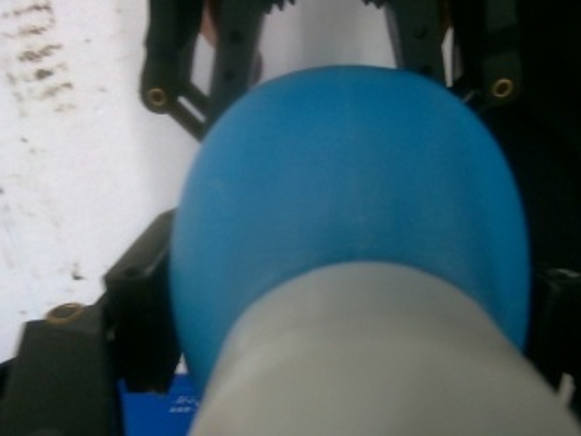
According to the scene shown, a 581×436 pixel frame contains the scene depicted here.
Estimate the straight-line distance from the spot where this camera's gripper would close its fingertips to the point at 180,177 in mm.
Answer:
162

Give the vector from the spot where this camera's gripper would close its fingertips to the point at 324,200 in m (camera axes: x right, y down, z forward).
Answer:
(-0.002, -0.011, -0.036)

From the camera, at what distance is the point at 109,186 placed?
0.256 meters

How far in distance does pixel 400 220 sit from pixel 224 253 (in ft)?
0.118

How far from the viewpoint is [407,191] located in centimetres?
7.8

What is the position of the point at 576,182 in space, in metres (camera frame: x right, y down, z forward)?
(0.232, -0.029, 0.319)

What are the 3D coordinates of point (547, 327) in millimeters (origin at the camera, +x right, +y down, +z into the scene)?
(55, 24, 85)

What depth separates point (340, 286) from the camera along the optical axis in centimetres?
6.7

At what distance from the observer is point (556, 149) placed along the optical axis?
1.061 feet

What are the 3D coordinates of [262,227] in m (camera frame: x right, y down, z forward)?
(-0.006, 0.002, 0.079)

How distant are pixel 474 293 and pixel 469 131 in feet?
0.117

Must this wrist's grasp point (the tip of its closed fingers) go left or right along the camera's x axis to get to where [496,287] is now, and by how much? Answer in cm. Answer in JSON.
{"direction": "right", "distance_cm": 3.3}

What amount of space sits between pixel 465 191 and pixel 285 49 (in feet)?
0.566

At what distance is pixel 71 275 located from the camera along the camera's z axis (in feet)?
0.915

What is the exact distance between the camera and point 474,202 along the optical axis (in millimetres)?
82

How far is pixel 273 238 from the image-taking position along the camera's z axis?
78 mm

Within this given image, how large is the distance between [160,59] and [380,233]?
8.0cm

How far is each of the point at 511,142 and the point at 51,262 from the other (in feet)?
1.243

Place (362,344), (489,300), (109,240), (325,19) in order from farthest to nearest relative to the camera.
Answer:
1. (109,240)
2. (325,19)
3. (489,300)
4. (362,344)

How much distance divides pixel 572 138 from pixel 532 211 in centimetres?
6.5

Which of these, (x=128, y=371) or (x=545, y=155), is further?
(x=545, y=155)

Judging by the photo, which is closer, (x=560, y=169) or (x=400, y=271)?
(x=400, y=271)

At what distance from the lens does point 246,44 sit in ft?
0.341

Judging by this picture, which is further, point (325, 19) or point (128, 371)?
point (325, 19)

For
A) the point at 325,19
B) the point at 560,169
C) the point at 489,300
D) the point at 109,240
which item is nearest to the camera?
the point at 489,300

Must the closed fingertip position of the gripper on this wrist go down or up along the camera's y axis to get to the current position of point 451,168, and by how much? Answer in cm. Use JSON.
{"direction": "up", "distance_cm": 1.8}

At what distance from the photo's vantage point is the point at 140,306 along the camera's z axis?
0.282 feet
